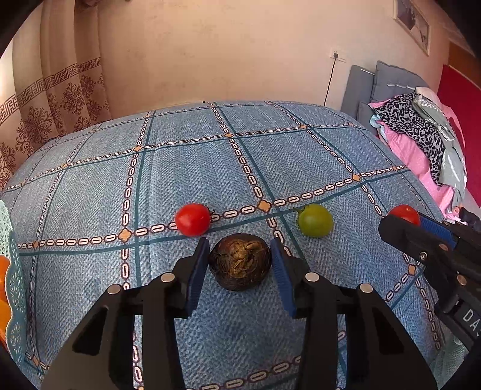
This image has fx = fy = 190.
1. What's the actual width across the red round tomato near 192,219? [cm] Round it.
Roughly 3 cm.
2. Kindly provide the distance between the green round tomato near 315,220 and the red round tomato near 192,219. [cm] Round it.
Roughly 9 cm.
